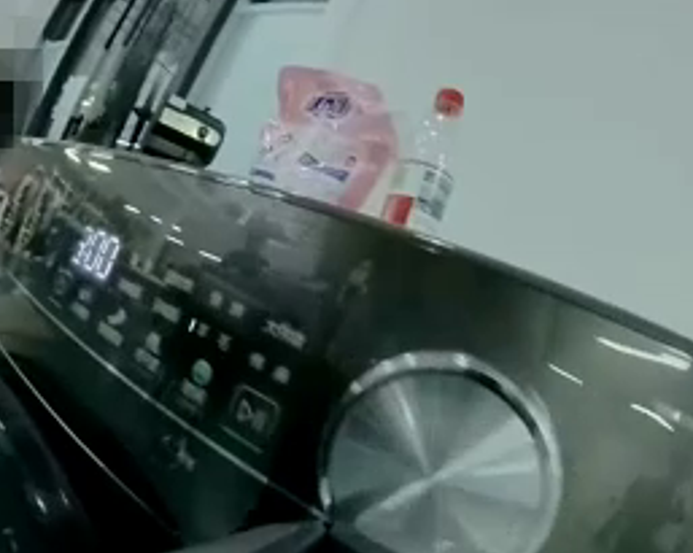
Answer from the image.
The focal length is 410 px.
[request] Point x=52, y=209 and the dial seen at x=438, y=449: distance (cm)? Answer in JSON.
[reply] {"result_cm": 24.8}
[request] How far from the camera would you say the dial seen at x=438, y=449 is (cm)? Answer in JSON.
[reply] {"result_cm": 11.3}
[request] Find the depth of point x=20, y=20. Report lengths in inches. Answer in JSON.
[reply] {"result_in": 112.9}
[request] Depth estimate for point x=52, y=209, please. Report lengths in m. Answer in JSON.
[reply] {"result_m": 0.215}
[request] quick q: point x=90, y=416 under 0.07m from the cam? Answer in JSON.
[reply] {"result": false}
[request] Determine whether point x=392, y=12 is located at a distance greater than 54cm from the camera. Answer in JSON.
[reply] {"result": true}
